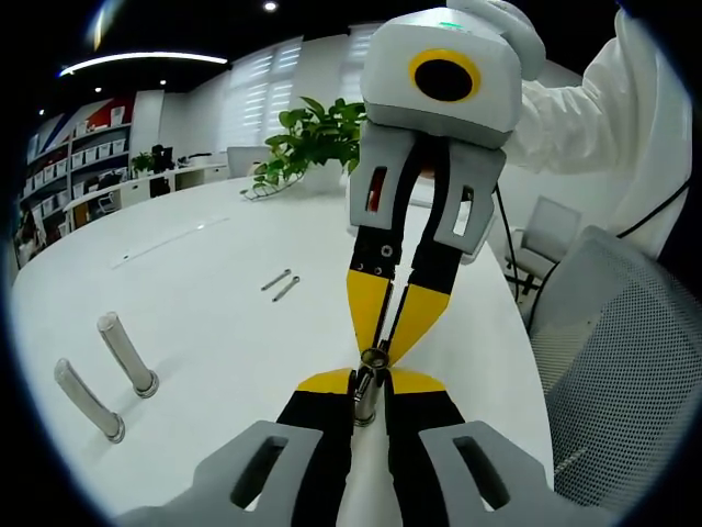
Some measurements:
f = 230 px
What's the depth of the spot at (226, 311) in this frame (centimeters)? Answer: Looks like 19.6 centimeters.
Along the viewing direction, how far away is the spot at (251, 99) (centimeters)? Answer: Around 251.6 centimeters.
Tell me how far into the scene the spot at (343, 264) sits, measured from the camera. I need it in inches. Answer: The camera is 12.7 inches from the spot at (343, 264).
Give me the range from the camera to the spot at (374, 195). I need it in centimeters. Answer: About 11.2 centimeters.
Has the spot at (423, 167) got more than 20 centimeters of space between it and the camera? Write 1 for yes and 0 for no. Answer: 0
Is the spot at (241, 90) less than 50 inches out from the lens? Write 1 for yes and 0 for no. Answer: 0
